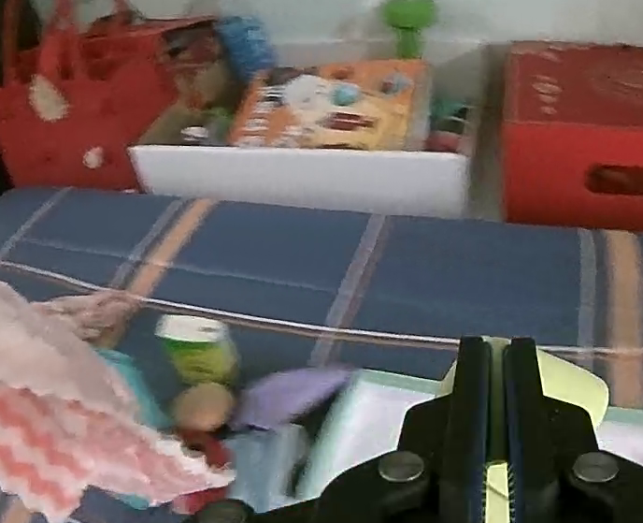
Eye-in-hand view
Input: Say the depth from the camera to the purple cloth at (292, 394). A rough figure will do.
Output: 38 centimeters from the camera.
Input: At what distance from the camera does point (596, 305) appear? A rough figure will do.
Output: 42 centimeters, roughly.
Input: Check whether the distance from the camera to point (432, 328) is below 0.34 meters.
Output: No.
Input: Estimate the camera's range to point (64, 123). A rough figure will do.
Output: Maybe 72 centimeters.
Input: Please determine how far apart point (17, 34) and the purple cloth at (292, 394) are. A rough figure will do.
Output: Close to 81 centimeters.
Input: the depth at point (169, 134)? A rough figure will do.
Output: Roughly 72 centimeters from the viewpoint.
